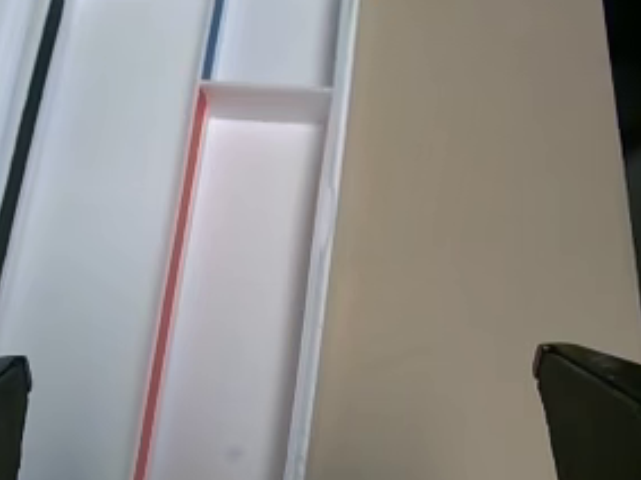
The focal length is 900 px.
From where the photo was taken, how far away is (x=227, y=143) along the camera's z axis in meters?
0.247

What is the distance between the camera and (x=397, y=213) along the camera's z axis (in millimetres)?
246

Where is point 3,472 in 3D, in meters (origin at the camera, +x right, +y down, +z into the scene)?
(-0.039, 0.029, 0.105)

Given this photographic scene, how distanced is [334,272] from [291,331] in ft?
0.070

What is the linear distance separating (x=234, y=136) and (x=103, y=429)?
8.8 centimetres

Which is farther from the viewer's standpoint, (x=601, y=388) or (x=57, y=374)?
(x=57, y=374)

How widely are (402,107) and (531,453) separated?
0.101 metres

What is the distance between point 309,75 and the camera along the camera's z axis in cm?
25.8

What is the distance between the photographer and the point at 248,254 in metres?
0.233

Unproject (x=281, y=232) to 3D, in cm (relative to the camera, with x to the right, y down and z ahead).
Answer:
(-1.0, -0.2, 23.7)

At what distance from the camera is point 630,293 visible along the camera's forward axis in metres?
0.244

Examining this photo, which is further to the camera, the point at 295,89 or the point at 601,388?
the point at 295,89

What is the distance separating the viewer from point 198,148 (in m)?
0.246

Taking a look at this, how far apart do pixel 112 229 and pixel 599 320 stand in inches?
5.05

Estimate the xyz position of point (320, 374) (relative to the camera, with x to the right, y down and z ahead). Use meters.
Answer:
(0.000, 0.034, 0.225)

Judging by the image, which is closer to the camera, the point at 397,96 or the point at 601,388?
the point at 601,388

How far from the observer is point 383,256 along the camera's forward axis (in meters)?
0.240

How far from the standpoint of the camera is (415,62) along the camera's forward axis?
267mm

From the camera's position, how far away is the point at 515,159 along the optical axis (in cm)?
25.6

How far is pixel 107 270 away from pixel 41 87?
59mm

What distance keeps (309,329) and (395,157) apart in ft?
0.192
